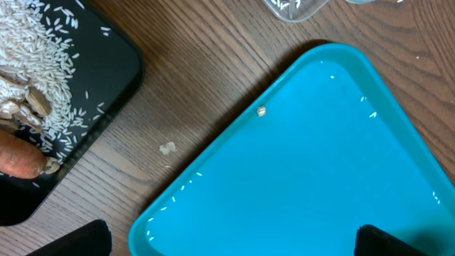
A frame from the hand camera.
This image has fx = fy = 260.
<question>left shift needed to align gripper with the rice-like scraps at <27, 47>? Return JSON.</question>
<answer>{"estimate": true}</answer>
<question>How far is the black tray at <105, 71> laterally from where the fingertips are in centimetres? Return JSON. Positive means right.</question>
<answer>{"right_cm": -10.4}</answer>
<question>how far ahead along the gripper direction is the rice-like scraps at <27, 47>
Measure in centimetres. Return JSON.</question>
<answer>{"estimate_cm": 13.3}</answer>
<question>Q: Based on the wrist camera image, which vertical direction must the end effector shift to point directly at the black tray at <105, 71>? Return JSON.</question>
<answer>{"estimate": "up"}</answer>
<question>How far must the jaws travel forward to reach the level of the black tray at <105, 71> in centimetres? Return JSON.</question>
<answer>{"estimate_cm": 14.3}</answer>
